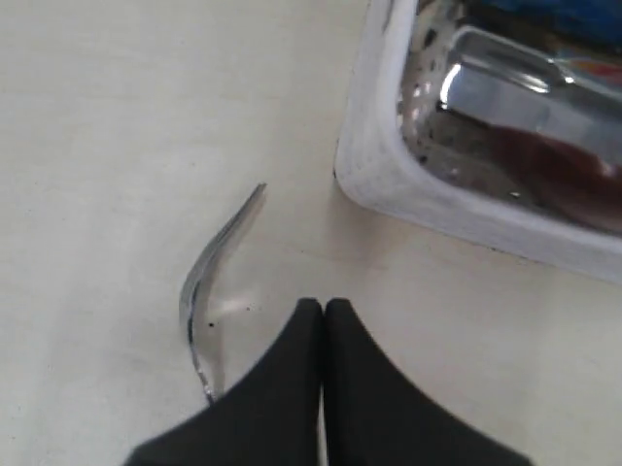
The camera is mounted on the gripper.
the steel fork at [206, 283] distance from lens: 6.7 in
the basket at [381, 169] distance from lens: 4.5 in
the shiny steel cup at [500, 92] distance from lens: 5.0 in
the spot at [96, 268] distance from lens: 6.5 in
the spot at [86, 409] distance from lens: 6.3 in
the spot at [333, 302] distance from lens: 4.5 in
